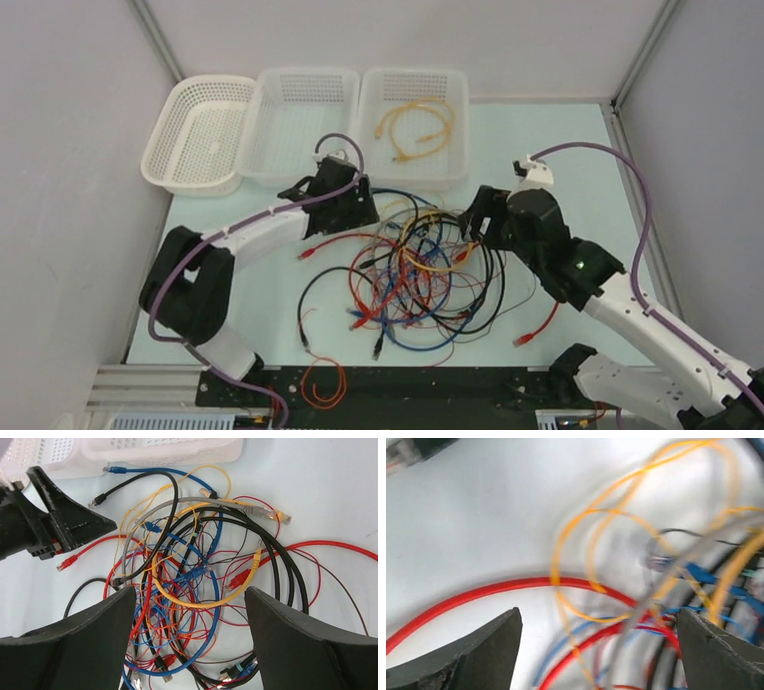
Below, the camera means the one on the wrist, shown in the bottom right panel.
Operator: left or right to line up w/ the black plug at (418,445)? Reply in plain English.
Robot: Pretty sure it's left.
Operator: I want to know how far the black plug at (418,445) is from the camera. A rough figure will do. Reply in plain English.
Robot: About 146 mm.
